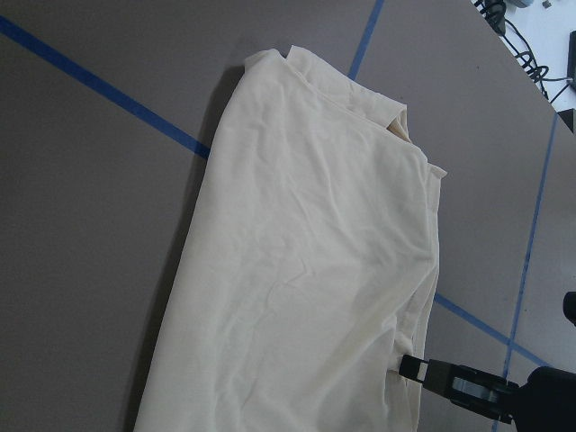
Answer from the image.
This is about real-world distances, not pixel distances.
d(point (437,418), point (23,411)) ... 41.6 cm
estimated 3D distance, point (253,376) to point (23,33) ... 29.5 cm
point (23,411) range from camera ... 25.5 cm
